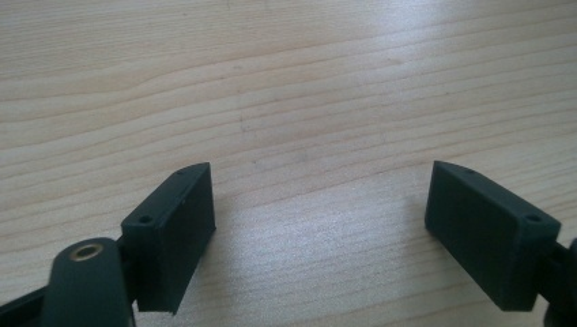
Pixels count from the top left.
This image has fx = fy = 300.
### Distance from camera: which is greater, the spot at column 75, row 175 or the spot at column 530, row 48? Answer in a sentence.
My answer is the spot at column 530, row 48.

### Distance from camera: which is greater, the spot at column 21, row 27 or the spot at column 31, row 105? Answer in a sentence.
My answer is the spot at column 21, row 27.

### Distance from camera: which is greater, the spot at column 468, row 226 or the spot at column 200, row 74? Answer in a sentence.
My answer is the spot at column 200, row 74.

